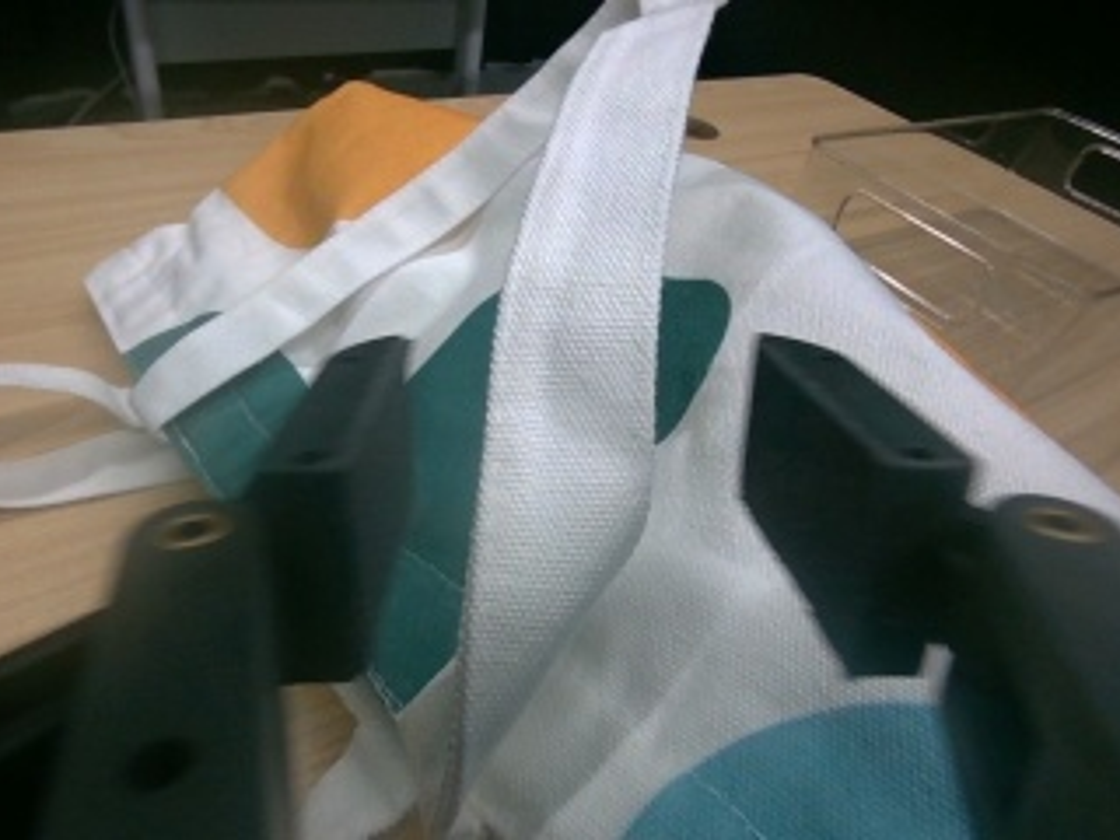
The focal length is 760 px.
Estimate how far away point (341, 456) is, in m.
0.078
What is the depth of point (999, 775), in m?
0.063
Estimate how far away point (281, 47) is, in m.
1.651
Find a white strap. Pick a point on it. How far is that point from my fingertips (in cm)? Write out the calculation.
Where the fingertips would meet: at (565, 387), depth ≈ 10.8 cm
White strap: at (120, 463), depth ≈ 26.7 cm
Forward = object depth − fingertip depth = 26.7 − 10.8 = 15.9 cm
Right of the fingertips ≈ -15.0 cm
Down from the fingertips ≈ 2.0 cm
Total distance = √(forward² + right² + down²) = √(15.9² + (-15.0)² + 2.0²) = 22.0 cm
